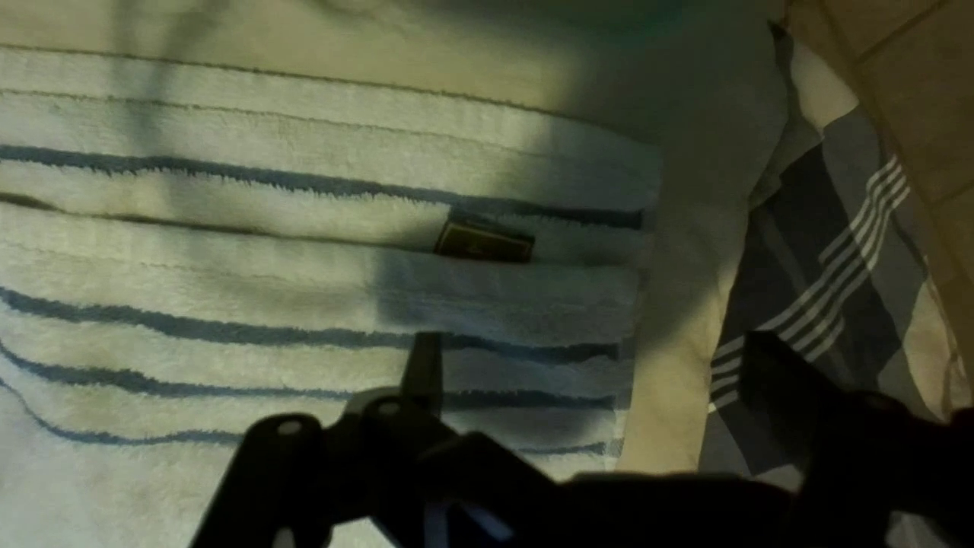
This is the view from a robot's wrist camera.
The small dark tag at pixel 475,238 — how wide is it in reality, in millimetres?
Roughly 14 millimetres.
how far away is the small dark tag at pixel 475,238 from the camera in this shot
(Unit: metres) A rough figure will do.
I'd estimate 0.20 metres.
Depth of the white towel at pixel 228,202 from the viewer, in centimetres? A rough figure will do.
About 20 centimetres.
